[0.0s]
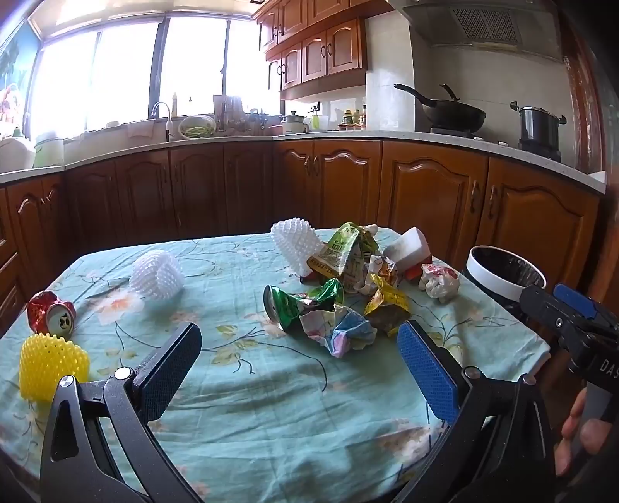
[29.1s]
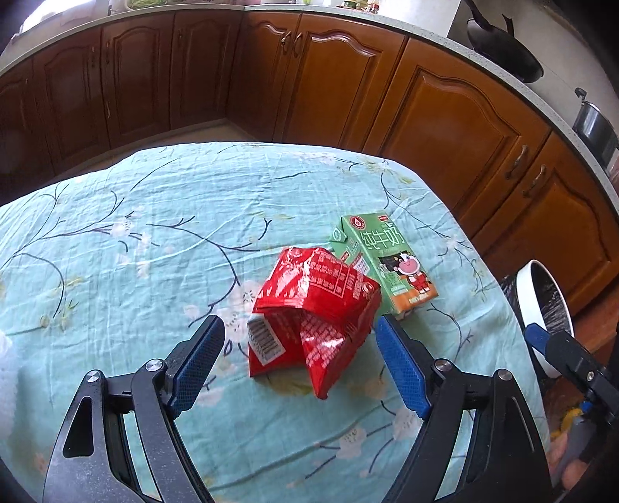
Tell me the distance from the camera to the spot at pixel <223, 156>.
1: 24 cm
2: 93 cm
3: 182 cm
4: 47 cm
1: 24 cm
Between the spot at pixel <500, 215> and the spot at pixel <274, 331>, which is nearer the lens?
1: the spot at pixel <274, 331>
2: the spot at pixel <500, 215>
1: the spot at pixel <274, 331>
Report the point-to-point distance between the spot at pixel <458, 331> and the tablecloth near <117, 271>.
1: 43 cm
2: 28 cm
2: 28 cm
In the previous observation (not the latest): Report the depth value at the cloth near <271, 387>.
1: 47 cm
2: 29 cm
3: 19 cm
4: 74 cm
3: 19 cm
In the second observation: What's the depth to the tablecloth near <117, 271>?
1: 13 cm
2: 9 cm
1: 13 cm
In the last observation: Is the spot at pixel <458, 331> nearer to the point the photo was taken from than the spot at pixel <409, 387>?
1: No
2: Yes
1: No
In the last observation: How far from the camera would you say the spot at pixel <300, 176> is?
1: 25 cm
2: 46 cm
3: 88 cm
1: 25 cm
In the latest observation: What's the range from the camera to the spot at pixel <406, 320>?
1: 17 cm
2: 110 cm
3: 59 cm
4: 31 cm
1: 17 cm
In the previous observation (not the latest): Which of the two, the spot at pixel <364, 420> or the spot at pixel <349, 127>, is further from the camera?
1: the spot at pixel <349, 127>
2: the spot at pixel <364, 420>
1: the spot at pixel <349, 127>
